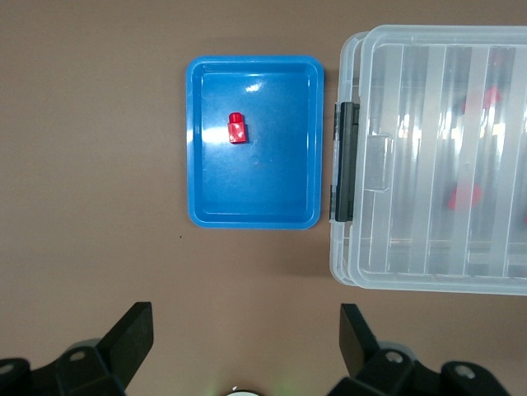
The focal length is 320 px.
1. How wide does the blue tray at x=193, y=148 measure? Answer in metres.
0.266 metres
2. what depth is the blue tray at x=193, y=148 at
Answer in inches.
24.9 inches
